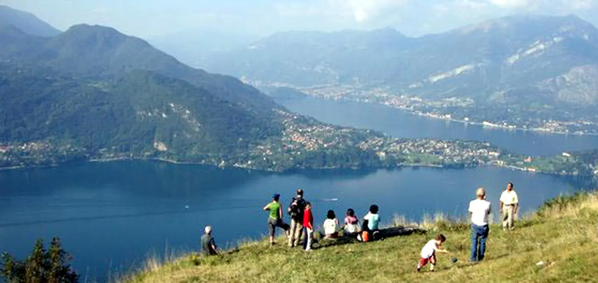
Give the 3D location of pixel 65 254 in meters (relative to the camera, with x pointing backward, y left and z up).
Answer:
(-23.25, 10.13, -4.92)

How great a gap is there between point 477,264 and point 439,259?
1.52m

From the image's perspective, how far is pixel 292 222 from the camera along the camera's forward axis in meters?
15.1

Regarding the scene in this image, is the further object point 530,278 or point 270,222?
point 270,222

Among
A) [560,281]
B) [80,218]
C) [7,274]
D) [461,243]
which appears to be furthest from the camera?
[80,218]

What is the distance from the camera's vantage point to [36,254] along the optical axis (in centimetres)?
1761

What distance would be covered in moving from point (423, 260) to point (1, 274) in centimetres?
1471

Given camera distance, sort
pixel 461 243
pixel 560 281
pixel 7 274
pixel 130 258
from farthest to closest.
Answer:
pixel 130 258
pixel 7 274
pixel 461 243
pixel 560 281

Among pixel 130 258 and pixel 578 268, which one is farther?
pixel 130 258

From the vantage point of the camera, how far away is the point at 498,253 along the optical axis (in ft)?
38.5

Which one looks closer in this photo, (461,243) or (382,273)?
(382,273)

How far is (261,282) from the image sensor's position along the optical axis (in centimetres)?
1145

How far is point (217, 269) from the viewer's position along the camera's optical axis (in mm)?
13344

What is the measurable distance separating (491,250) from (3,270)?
15.1 metres

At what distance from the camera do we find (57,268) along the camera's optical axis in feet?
58.5

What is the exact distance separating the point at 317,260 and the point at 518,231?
5493 millimetres

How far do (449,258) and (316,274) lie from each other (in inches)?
120

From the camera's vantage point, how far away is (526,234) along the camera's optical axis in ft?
44.3

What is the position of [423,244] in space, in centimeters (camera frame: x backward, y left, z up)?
(-1402, -326, -271)

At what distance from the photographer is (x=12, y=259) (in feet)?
61.4

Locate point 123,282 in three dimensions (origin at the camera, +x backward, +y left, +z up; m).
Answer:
(-13.65, 4.48, -3.59)

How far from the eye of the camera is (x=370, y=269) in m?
11.9

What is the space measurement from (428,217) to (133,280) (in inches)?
396
